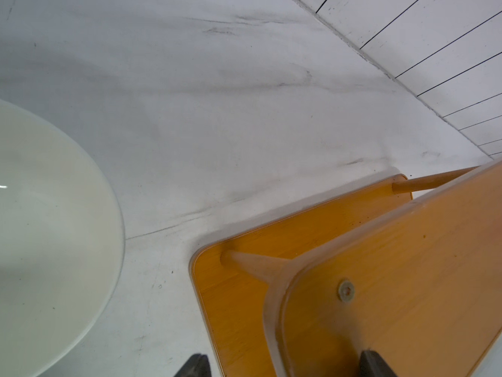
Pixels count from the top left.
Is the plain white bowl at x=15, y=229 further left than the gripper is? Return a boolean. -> True
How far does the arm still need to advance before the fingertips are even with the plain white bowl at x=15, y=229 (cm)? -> I'd say 6.9 centimetres.
